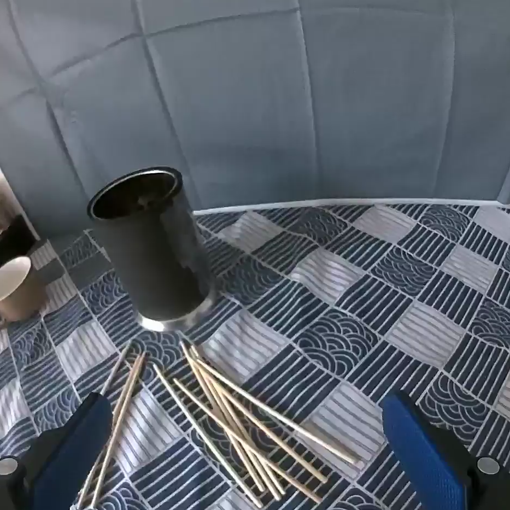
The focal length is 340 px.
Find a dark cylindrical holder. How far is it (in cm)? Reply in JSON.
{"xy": [141, 214], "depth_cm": 30.3}
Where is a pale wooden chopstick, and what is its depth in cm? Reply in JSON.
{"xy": [211, 446], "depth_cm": 30.0}
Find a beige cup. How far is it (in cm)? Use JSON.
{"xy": [14, 293], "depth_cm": 42.5}
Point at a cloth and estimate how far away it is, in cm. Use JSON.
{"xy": [339, 305], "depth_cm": 39.4}
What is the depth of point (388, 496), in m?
0.241
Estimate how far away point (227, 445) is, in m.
0.305
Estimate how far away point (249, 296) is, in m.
0.429
